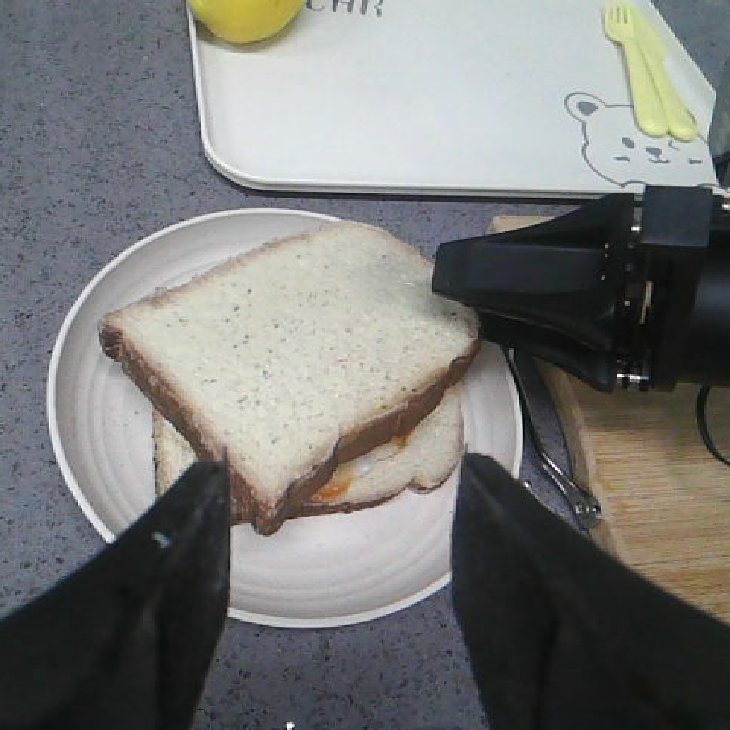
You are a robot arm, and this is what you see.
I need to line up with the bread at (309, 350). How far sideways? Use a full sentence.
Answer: The lateral move that lines the hand up with the bread at (309, 350) is 0.009 m left.
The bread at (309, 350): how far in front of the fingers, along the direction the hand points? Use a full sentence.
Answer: The approach depth from the fingertips to the bread at (309, 350) is about 0.189 m.
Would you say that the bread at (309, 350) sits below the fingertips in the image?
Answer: No.
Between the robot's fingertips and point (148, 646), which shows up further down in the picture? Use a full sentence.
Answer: In the picture, point (148, 646) appears further down.
